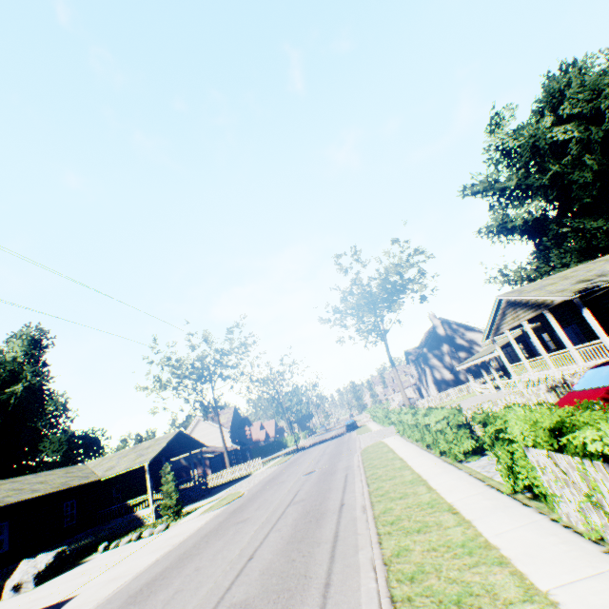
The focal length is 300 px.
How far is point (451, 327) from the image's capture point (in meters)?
47.4

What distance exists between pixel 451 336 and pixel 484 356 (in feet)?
68.0

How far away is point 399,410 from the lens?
21000 millimetres

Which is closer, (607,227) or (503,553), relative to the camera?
(503,553)

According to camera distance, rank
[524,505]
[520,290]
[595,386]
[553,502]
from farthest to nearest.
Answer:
[520,290] → [595,386] → [524,505] → [553,502]

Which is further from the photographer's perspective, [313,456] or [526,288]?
[313,456]

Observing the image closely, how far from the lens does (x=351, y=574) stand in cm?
614

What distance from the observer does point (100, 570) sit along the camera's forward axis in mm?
14234

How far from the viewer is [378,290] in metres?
44.0

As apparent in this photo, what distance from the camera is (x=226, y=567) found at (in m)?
8.85

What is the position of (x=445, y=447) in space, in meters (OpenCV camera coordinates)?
(5.14, 5.21, 11.08)

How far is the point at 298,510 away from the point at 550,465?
10195mm

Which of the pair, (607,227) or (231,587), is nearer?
(231,587)

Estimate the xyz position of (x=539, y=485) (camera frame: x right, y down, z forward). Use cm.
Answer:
(438, 338, 568)

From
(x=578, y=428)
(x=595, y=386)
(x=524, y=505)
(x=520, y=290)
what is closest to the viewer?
(x=578, y=428)

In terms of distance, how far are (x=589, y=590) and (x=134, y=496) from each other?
3651 cm

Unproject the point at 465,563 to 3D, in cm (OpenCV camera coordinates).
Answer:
(264, 424, 498)

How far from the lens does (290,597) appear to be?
6.09 meters

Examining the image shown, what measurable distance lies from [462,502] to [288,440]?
64662mm

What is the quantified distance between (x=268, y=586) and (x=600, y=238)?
53.8 meters

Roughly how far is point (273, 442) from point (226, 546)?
6072 cm

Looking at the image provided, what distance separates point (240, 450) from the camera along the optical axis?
58969 mm

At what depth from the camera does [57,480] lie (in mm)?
24578
